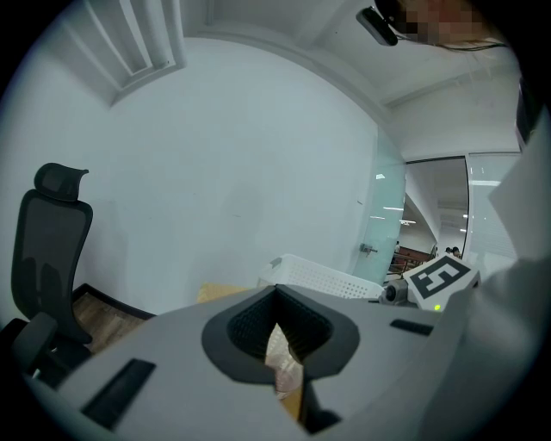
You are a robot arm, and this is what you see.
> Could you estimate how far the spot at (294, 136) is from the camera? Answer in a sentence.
Its depth is about 32.9 inches.
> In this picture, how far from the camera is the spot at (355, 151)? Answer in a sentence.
Its depth is about 41.4 inches.
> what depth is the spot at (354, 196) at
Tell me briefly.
43.1 inches, roughly.
